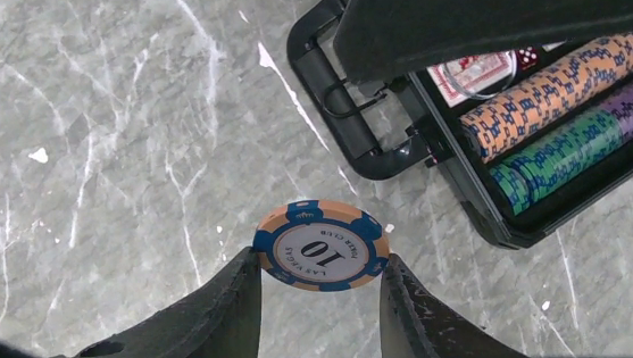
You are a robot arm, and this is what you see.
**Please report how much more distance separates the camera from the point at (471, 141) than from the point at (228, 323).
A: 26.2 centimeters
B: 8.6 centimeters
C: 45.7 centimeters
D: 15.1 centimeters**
A

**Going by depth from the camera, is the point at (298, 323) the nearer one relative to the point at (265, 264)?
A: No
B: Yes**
A

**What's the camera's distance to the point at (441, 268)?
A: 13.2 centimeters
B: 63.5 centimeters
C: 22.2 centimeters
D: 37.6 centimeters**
D

